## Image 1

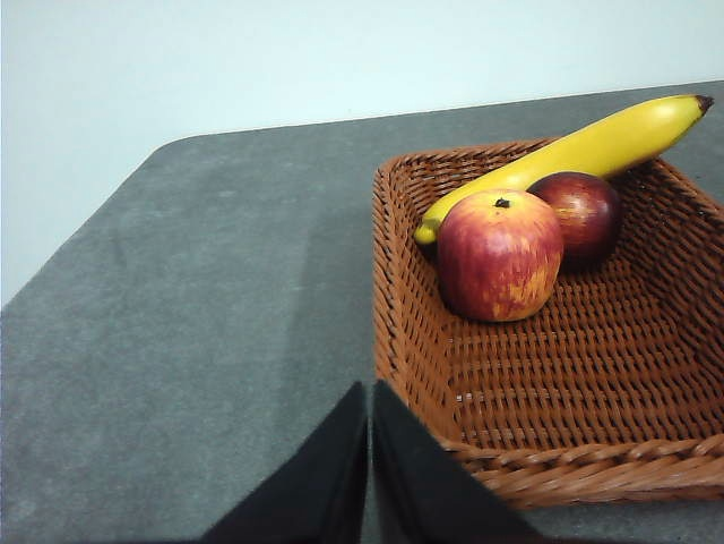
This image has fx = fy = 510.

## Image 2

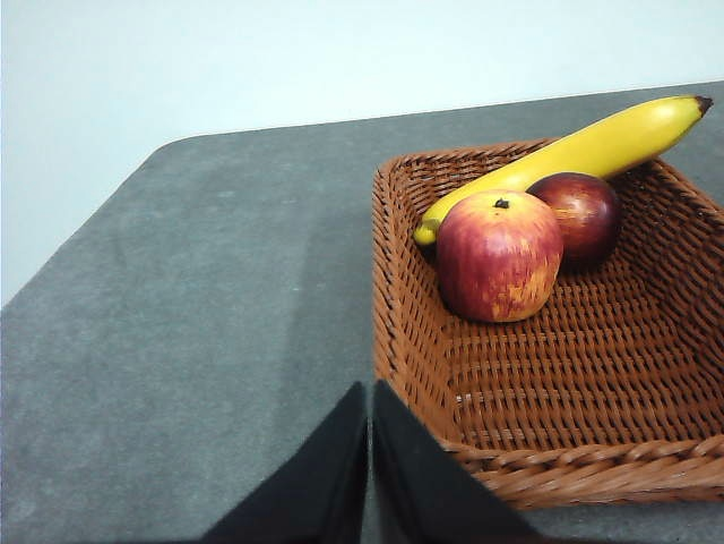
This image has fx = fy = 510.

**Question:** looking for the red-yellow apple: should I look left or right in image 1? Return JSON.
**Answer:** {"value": "right"}

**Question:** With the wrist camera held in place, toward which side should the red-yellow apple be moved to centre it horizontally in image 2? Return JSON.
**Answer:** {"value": "left"}

